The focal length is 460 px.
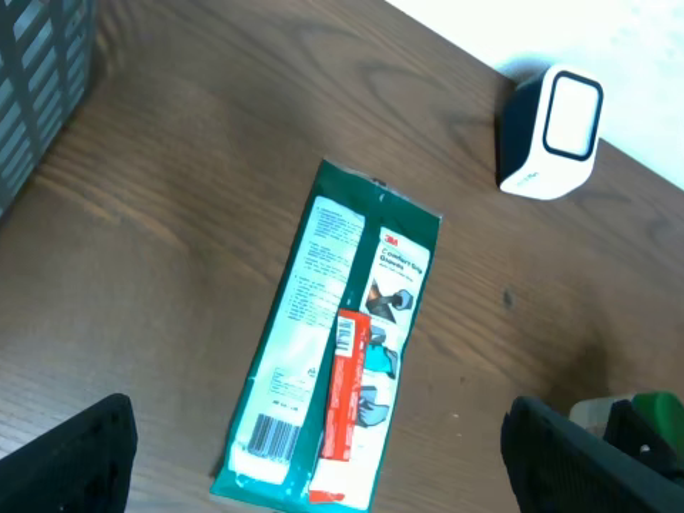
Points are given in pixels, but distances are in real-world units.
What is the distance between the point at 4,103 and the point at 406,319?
344 mm

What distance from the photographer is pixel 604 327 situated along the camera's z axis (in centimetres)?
56.0

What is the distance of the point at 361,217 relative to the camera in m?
0.44

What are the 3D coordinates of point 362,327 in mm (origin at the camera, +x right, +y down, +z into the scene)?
(18, 62, 412)

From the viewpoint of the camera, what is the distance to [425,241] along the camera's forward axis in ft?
1.54

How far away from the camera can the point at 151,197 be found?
374 mm

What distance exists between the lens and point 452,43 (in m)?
0.55

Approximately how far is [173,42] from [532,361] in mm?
479

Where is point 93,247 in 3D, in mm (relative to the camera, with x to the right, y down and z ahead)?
(-194, -7, 348)

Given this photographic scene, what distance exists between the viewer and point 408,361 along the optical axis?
1.453 feet

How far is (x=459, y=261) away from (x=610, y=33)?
0.929 feet

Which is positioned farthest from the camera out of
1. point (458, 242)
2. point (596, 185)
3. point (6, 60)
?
point (596, 185)

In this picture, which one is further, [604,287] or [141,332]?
[604,287]

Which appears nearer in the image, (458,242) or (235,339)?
(235,339)

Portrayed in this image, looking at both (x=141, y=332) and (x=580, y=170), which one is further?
(x=580, y=170)

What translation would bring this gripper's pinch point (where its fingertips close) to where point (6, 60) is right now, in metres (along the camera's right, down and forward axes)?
(-0.148, -0.124, 0.108)

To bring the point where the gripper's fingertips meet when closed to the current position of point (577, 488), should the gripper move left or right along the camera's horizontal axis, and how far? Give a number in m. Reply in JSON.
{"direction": "right", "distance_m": 0.043}

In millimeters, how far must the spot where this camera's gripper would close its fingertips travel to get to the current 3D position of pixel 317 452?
304

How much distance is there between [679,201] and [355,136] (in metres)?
0.50

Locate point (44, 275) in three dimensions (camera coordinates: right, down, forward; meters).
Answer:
(-0.222, 0.014, 0.331)

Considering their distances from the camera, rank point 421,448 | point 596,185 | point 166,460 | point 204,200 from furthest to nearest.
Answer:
point 596,185, point 421,448, point 204,200, point 166,460

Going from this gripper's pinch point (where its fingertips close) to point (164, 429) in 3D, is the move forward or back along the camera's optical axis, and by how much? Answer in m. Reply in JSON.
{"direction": "forward", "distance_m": 0.250}

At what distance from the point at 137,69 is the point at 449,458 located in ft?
1.49

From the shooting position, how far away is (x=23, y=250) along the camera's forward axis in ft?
1.08

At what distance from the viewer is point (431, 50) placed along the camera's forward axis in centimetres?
53.3

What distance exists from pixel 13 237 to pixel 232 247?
6.45 inches

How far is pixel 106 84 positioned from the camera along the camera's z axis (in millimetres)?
376
